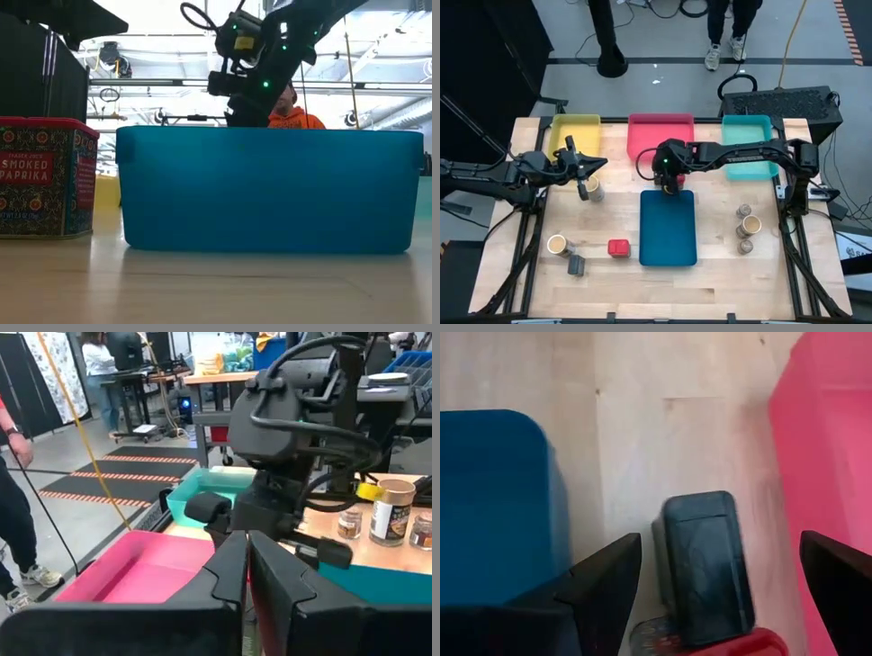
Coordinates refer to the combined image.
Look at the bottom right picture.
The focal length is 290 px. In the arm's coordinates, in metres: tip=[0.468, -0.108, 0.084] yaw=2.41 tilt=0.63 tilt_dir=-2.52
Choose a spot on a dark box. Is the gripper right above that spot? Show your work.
Dark box: pixel (703, 561)
Going straight down, the gripper lands at: (715, 546)
Gap right in the image ~ -0.005 m
Gap up in the image ~ -0.005 m
Image right, in the arm's axes = (cos(yaw), sin(yaw)) = (cos(2.41), sin(2.41)) = (-0.744, 0.668)
Image up, in the arm's axes = (-sin(yaw), cos(yaw)) = (-0.668, -0.744)
Move = gap right * image right + gap up * image up = -0.005 * (-0.744, 0.668) + (-0.005) * (-0.668, -0.744) = (0.007, 0.000) m
New position = tip + move = (0.468, -0.108) + (0.007, 0.000) = (0.475, -0.108) m
Length of the move = sqrt(0.007**2 + 0.000**2) = 0.007 m
Lined up (within 0.02 m)? 0.007 < 0.02, so yes
